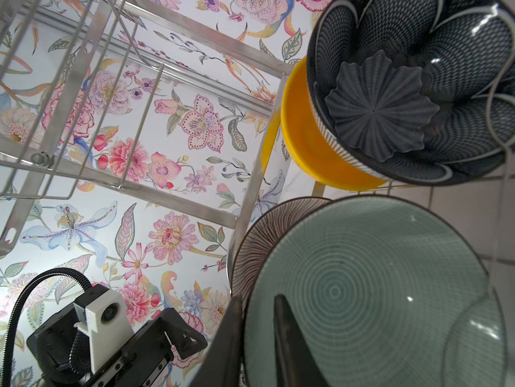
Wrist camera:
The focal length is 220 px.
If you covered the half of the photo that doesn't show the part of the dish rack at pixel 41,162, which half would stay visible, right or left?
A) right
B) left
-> B
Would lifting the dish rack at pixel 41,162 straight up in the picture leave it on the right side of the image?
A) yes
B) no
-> B
